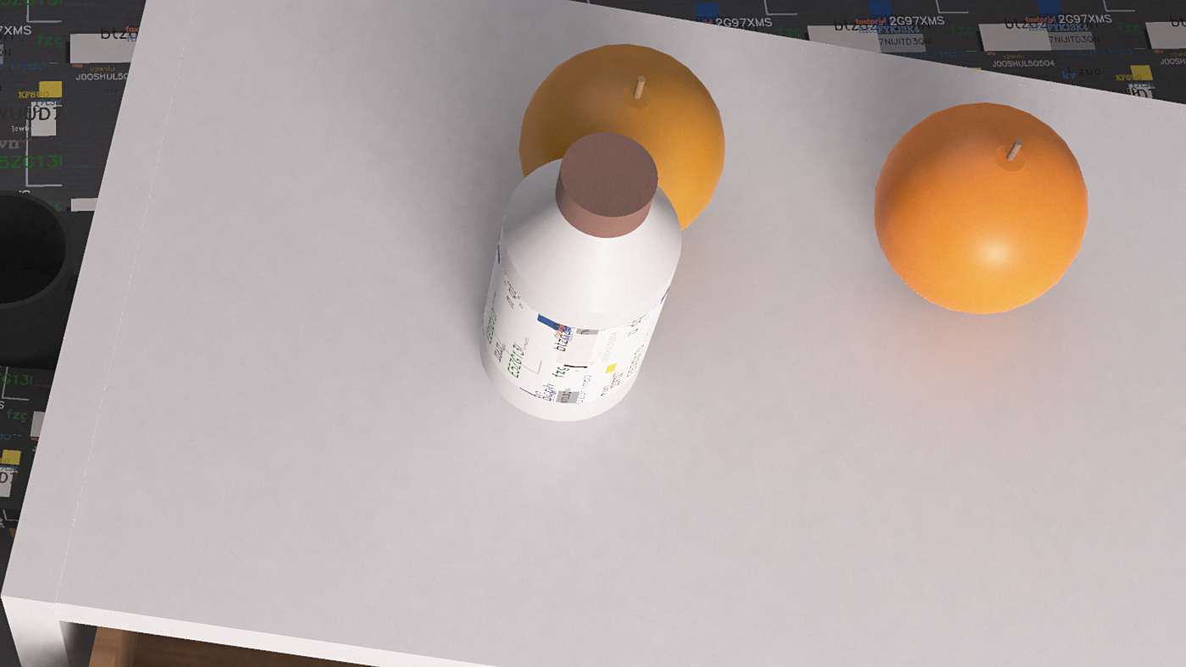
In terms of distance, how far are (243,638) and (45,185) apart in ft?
4.742

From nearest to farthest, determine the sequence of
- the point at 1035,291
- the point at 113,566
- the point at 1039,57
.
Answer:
the point at 113,566
the point at 1035,291
the point at 1039,57

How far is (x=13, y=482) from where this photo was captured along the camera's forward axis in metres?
1.178

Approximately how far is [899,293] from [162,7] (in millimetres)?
291

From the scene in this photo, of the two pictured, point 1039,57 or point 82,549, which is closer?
point 82,549

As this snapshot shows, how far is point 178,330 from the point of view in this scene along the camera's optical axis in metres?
0.751

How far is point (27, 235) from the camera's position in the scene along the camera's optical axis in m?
1.228

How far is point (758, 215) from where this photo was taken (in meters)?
0.805

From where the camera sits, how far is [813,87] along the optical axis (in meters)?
0.834

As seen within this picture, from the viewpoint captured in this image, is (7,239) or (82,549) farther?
(7,239)

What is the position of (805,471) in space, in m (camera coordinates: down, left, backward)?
(0.048, -0.074, -0.760)

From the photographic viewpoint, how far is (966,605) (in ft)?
2.446

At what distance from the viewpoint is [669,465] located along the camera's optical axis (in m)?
0.754

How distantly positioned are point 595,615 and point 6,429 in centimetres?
56.6

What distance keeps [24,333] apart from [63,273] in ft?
0.145

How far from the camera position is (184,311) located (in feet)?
2.476

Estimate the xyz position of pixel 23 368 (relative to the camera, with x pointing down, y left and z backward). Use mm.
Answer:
(19, 315, -1208)
